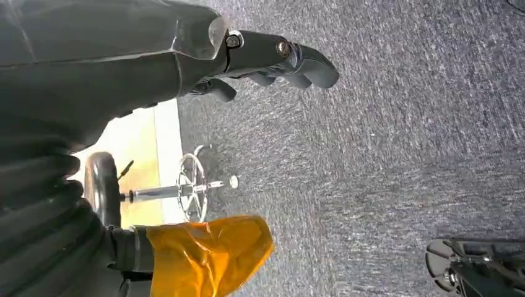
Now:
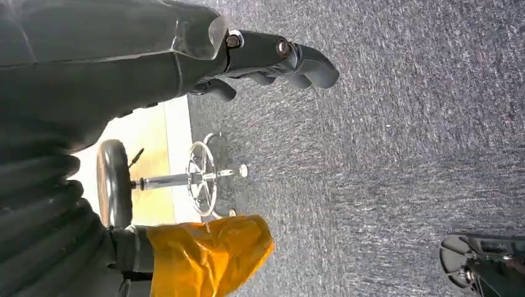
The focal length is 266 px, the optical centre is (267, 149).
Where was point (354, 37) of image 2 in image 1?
[339, 51]
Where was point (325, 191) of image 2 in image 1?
[314, 200]
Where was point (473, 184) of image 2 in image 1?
[454, 189]
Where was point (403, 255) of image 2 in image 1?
[391, 261]
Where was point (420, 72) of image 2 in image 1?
[401, 83]
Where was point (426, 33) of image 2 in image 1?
[405, 47]
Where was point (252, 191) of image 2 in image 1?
[243, 202]
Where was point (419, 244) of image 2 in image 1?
[406, 250]
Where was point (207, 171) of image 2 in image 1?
[197, 183]
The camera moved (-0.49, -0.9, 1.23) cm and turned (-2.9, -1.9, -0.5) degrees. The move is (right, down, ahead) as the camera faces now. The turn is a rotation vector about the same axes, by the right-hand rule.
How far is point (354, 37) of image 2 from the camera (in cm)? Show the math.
In image 1: (339, 51)
Lens distortion: small
With the camera's turn undone = (339, 51) rotated by (2.9, 1.9, 0.5) degrees = (351, 35)
Disparity in x = 351 − 354 = -3 px, too small to triangulate
Depth by eye ≈ 66.0 cm
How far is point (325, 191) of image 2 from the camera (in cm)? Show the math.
In image 1: (314, 200)
Lens distortion: small
With the camera's turn undone = (314, 200) rotated by (2.9, 1.9, 0.5) degrees = (322, 187)
Disparity in y = 187 − 191 = -4 px, too small to triangulate
Depth by eye ≈ 75.9 cm
